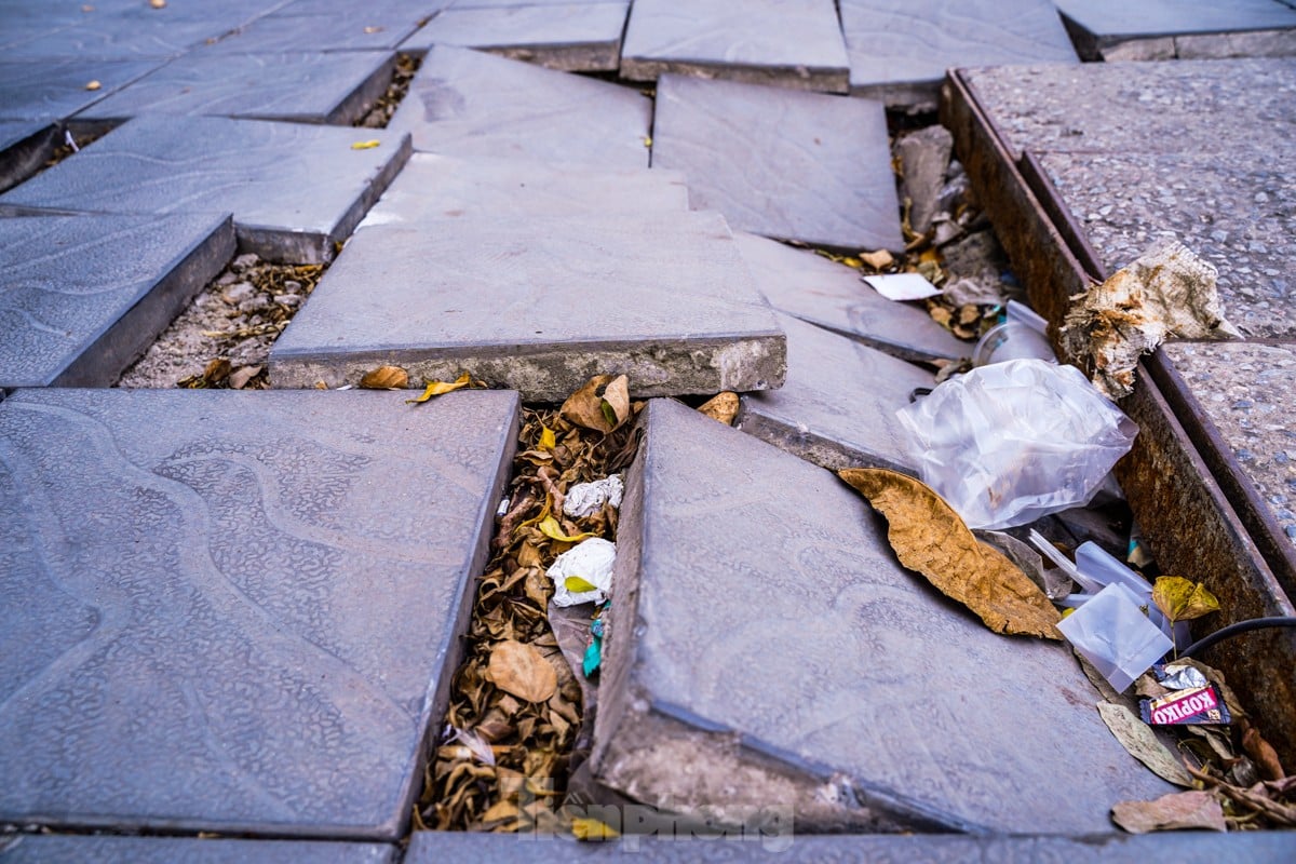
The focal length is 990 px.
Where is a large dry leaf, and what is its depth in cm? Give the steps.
Pixel: (953, 553)
Opposite edges: (851, 468), (1058, 636)
Apparent size = √((1058 − 851)² + (636 − 468)²) = 267 px
Actual size ≈ 16.2 cm
Distance = focal length × actual size ÷ apparent size = 990 × 16.2 ÷ 267 = 60.1 cm
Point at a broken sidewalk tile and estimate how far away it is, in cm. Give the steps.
Pixel: (832, 680)
Opposite edges: (618, 552), (1108, 824)
Apparent size = √((1108 − 618)² + (824 − 552)²) = 560 px
Actual size ≈ 27.7 cm
Distance = focal length × actual size ÷ apparent size = 990 × 27.7 ÷ 560 = 49.0 cm
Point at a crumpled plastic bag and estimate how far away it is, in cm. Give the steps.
Pixel: (1015, 442)
Opposite edges: (908, 447), (1136, 432)
Apparent size = √((1136 − 908)² + (447 − 432)²) = 228 px
Actual size ≈ 15.4 cm
Distance = focal length × actual size ÷ apparent size = 990 × 15.4 ÷ 228 = 66.9 cm
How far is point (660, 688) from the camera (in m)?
0.43
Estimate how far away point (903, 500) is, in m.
0.62
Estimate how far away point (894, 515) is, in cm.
61.0
